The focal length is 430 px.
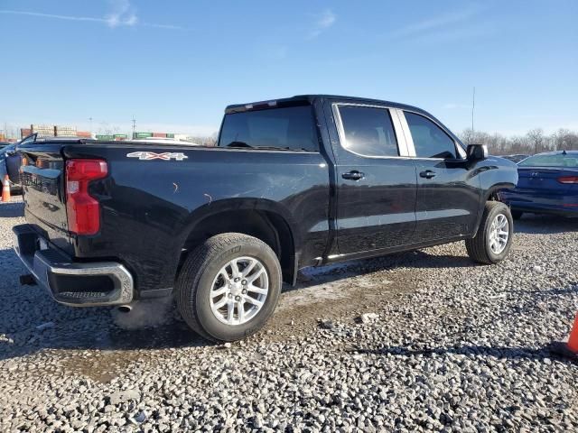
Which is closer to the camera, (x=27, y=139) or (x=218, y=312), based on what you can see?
(x=218, y=312)

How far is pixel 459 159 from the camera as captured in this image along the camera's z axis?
16.3ft

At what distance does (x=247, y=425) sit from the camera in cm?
226

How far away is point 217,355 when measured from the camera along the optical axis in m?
3.05

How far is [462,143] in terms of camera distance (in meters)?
5.18

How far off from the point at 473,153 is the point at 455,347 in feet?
8.59

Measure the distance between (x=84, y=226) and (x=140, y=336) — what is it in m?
1.13

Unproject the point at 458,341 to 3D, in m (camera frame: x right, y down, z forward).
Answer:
(1.25, 0.93, 3.22)

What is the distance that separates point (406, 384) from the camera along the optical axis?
8.65 feet

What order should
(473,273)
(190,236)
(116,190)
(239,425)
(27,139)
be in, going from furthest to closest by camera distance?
(27,139) > (473,273) > (190,236) > (116,190) > (239,425)

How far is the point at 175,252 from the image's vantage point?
9.75 ft

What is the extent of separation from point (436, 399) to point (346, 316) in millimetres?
1349

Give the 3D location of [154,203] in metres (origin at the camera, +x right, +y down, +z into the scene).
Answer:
(-0.87, -0.08, 2.82)

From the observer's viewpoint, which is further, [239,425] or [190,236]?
[190,236]

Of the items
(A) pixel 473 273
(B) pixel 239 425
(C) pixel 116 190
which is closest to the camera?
(B) pixel 239 425

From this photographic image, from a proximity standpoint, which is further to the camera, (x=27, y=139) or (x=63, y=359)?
(x=27, y=139)

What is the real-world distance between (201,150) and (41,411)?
1822 millimetres

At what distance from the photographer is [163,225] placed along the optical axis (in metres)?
2.88

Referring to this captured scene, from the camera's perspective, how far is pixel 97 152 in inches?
105

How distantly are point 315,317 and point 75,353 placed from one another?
188 cm

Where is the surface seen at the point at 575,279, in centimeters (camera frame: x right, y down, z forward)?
(319, 70, 484)

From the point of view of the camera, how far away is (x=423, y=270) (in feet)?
17.3

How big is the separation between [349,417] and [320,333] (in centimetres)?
112
